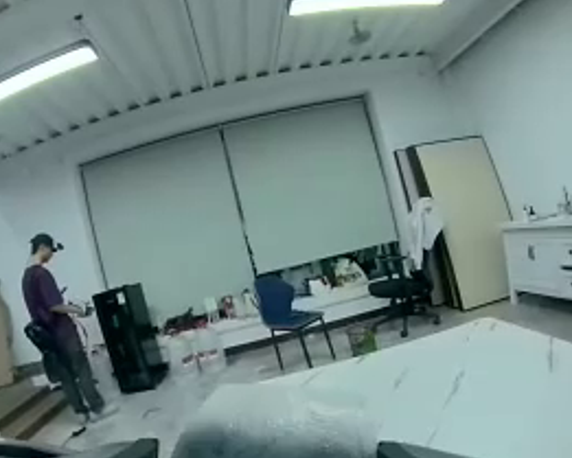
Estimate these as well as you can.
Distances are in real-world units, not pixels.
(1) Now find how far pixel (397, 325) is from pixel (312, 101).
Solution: Approx. 8.8 feet
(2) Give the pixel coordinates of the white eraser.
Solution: I can't tell, because I don't see any white eraser.
